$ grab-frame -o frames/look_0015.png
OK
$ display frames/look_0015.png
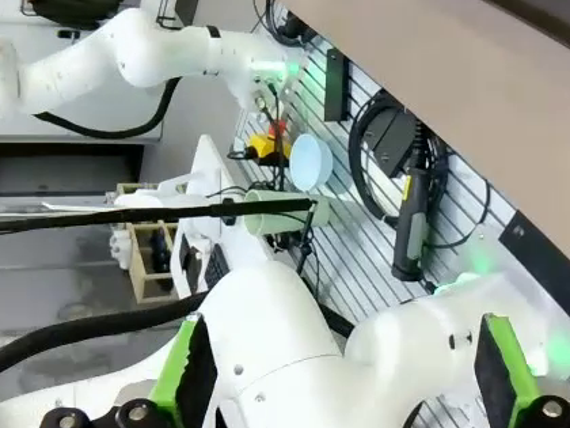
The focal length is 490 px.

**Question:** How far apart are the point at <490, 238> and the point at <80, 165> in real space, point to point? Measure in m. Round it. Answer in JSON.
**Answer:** {"result_m": 4.84}

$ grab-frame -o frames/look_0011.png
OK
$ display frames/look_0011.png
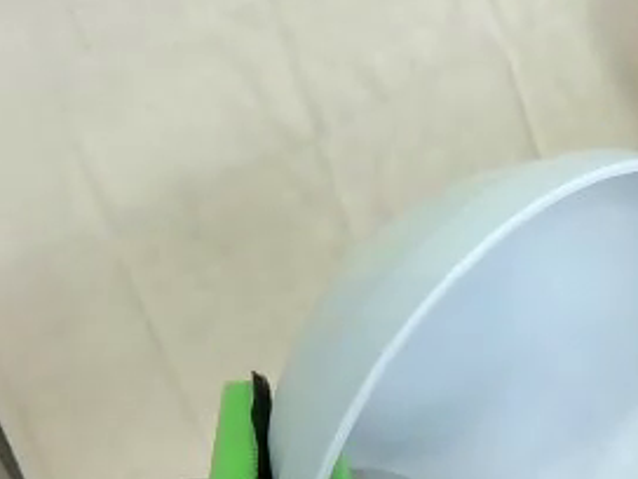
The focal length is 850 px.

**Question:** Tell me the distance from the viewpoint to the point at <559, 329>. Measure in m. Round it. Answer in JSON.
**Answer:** {"result_m": 0.16}

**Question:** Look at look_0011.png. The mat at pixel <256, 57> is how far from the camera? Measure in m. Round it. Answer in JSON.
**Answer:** {"result_m": 0.38}

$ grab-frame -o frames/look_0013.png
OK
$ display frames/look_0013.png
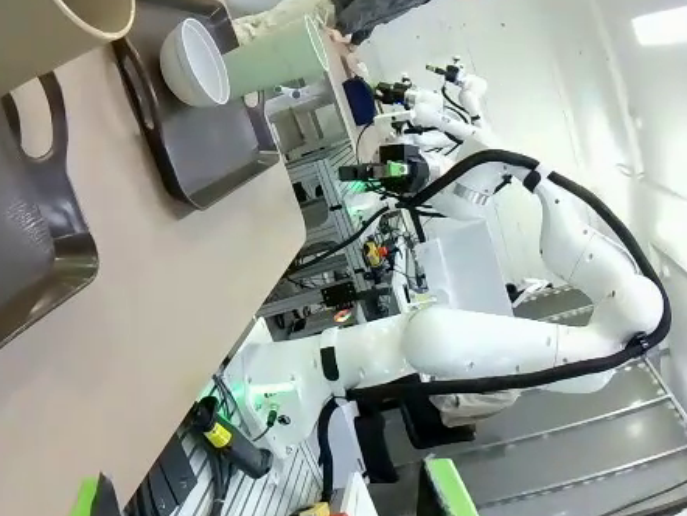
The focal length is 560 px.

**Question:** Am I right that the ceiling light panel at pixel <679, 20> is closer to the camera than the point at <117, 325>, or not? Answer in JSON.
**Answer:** {"result": false}

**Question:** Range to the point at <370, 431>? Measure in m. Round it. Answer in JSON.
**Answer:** {"result_m": 2.54}

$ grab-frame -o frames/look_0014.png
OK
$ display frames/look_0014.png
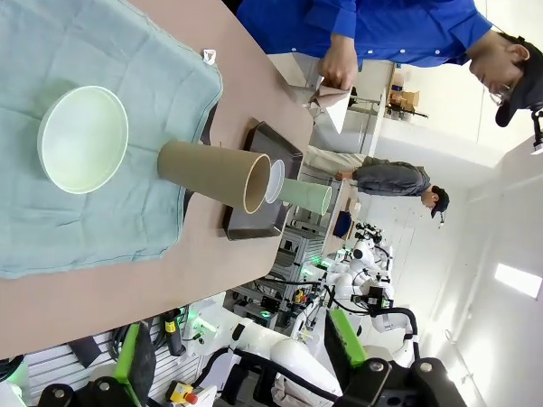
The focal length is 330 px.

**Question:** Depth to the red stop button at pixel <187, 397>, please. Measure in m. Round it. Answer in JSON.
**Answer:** {"result_m": 0.99}

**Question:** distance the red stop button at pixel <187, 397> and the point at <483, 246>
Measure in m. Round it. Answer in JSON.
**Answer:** {"result_m": 4.36}

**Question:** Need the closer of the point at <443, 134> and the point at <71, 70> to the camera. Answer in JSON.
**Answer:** {"result": "point at <71, 70>"}

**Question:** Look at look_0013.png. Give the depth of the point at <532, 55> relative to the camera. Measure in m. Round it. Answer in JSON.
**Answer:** {"result_m": 5.18}

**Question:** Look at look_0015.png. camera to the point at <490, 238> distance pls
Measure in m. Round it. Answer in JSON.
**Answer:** {"result_m": 0.64}

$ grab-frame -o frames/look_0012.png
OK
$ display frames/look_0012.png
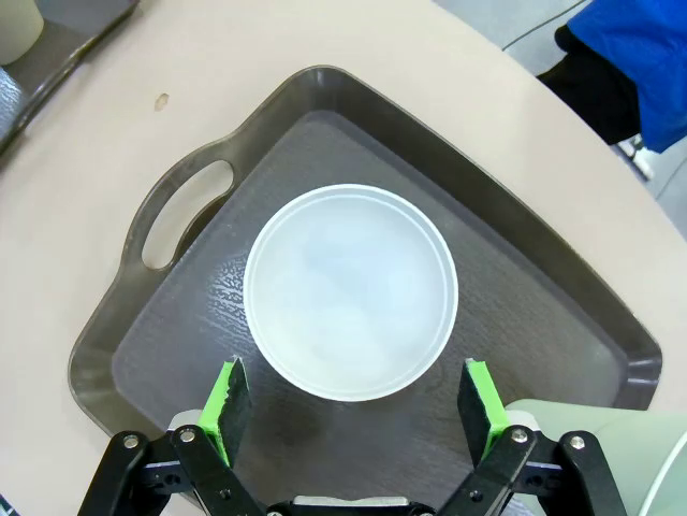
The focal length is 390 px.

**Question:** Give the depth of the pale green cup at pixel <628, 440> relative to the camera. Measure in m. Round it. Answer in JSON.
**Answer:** {"result_m": 0.12}

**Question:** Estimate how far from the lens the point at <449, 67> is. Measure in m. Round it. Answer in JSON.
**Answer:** {"result_m": 0.30}

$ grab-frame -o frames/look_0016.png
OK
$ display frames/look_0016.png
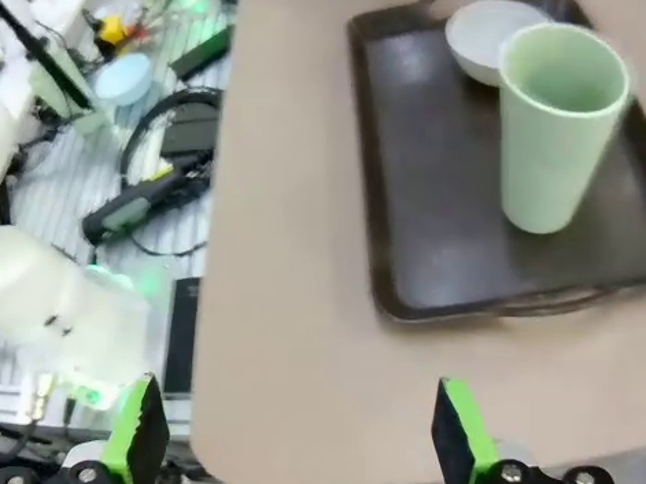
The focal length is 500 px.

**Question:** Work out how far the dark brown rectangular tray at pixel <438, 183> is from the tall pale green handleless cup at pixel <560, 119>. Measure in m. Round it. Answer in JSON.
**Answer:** {"result_m": 0.19}

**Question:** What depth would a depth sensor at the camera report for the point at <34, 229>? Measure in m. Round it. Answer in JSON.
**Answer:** {"result_m": 0.77}

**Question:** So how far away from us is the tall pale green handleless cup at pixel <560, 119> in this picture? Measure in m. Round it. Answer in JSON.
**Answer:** {"result_m": 0.26}

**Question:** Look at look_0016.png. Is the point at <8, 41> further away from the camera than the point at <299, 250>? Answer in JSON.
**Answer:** {"result": true}

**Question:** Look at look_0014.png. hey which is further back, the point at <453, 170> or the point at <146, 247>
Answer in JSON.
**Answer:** {"result": "point at <453, 170>"}

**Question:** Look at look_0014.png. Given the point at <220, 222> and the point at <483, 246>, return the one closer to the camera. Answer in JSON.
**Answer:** {"result": "point at <220, 222>"}

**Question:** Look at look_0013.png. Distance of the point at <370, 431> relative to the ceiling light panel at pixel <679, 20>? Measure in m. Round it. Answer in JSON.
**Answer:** {"result_m": 2.88}

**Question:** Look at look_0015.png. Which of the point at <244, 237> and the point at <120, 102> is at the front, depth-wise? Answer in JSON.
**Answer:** {"result": "point at <244, 237>"}

